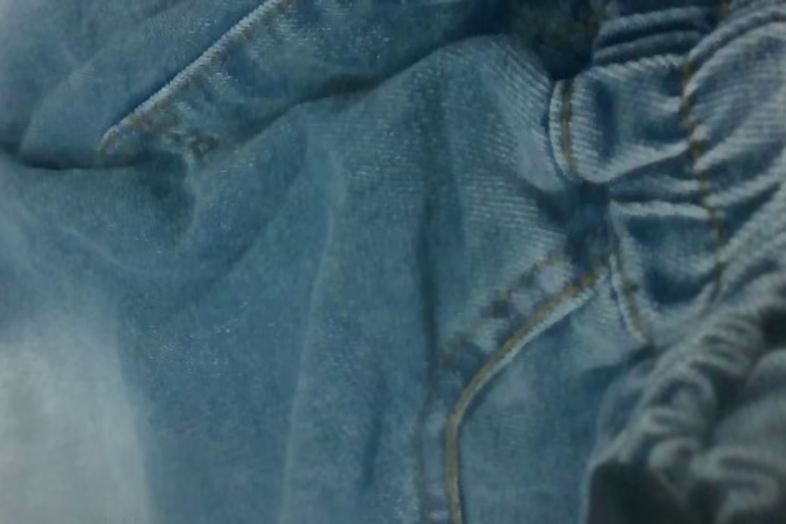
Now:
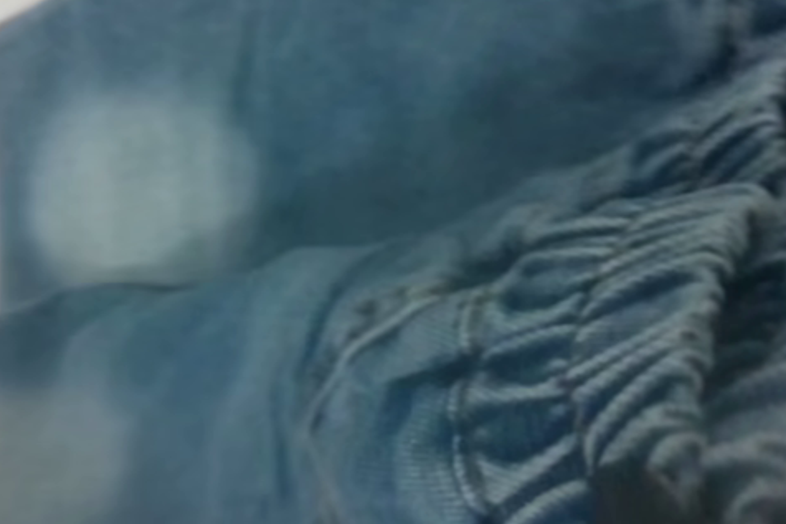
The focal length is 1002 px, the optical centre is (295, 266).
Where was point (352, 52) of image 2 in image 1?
out of view
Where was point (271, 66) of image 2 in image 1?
out of view
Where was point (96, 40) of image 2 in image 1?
out of view
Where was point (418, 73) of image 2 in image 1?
out of view
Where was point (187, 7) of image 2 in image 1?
out of view
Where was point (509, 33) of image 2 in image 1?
out of view
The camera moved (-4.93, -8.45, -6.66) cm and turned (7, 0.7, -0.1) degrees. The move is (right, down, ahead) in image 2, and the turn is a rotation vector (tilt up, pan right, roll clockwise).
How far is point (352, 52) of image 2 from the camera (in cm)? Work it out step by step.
Same point in image 1: out of view, so can't triangulate
Estimated depth ≈ 37.3 cm
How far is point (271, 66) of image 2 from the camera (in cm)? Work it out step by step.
Same point in image 1: out of view, so can't triangulate
Estimated depth ≈ 40.8 cm
